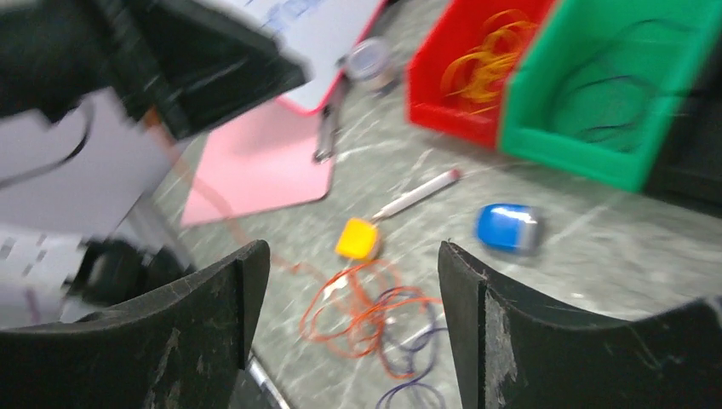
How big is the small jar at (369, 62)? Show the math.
Physical span ~ 7.7 cm
Endpoints: (354, 47), (394, 87)
Apparent span = sqrt((394 - 354)**2 + (87 - 47)**2) = 57 px
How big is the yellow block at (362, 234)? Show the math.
Physical span ~ 4.4 cm
Endpoints: (351, 258), (369, 222)
Apparent span = sqrt((369 - 351)**2 + (258 - 222)**2) = 40 px
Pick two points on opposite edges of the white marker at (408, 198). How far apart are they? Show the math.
Physical span ~ 11.1 cm
Endpoints: (372, 218), (459, 172)
Apparent span = sqrt((459 - 372)**2 + (218 - 172)**2) = 98 px
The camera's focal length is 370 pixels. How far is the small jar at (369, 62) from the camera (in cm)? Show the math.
Depth = focal length * physical span / apparent span = 370 * 7.7 / 57 = 50.0 cm
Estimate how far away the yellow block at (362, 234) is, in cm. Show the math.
Depth = focal length * physical span / apparent span = 370 * 4.4 / 40 = 40.7 cm
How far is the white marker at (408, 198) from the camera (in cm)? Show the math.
Depth = focal length * physical span / apparent span = 370 * 11.1 / 98 = 41.9 cm
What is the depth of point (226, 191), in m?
0.613
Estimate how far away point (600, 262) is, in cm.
30.6
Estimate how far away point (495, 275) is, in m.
0.101
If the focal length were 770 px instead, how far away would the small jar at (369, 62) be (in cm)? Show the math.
Depth = focal length * physical span / apparent span = 770 * 7.7 / 57 = 104.0 cm
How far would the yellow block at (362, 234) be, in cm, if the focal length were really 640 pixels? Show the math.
Depth = focal length * physical span / apparent span = 640 * 4.4 / 40 = 70.4 cm
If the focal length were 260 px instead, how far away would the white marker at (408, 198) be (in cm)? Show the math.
Depth = focal length * physical span / apparent span = 260 * 11.1 / 98 = 29.4 cm
